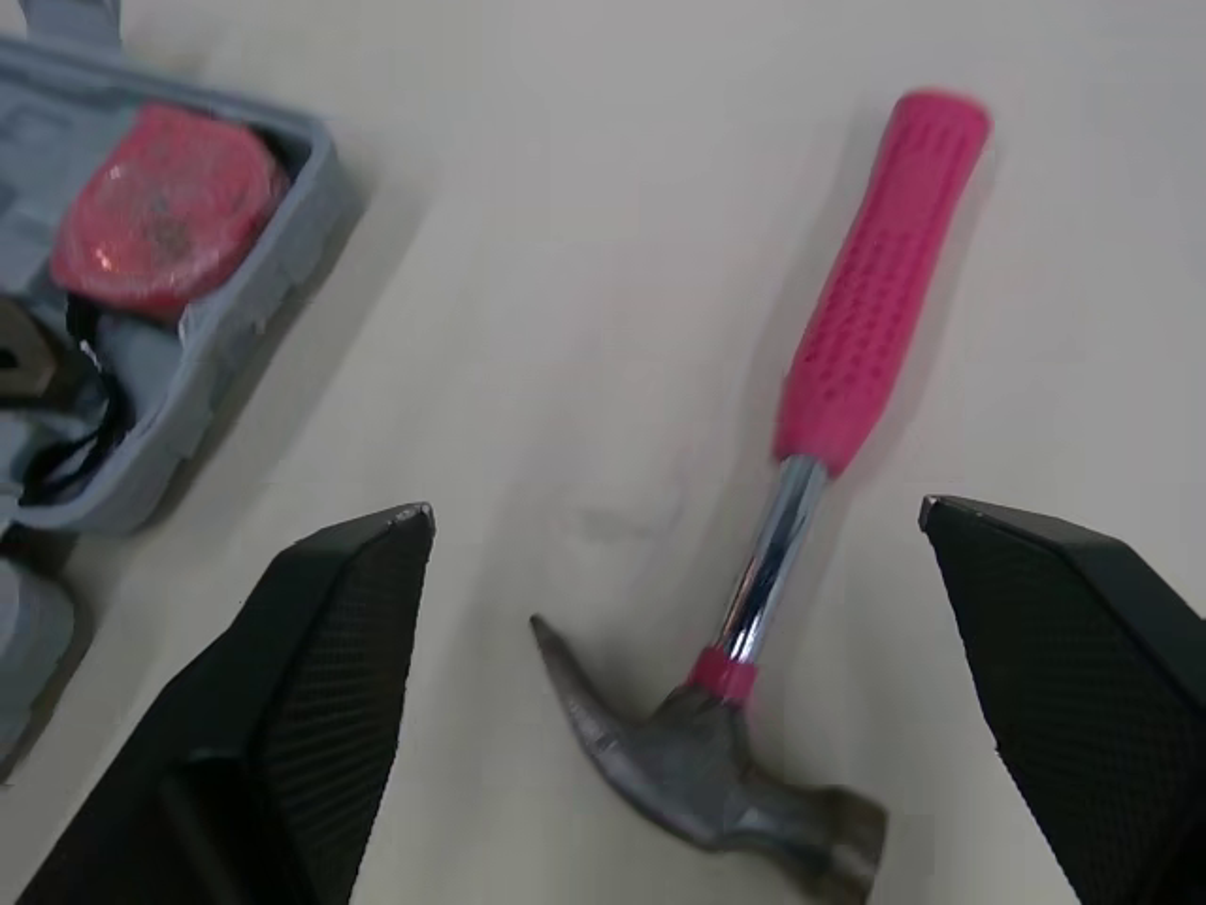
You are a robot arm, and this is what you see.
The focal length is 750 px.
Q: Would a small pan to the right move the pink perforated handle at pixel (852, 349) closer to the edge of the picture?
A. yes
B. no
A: B
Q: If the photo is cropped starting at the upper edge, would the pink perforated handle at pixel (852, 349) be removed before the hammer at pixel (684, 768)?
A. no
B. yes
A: B
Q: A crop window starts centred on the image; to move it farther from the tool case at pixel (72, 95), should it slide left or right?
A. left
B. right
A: B
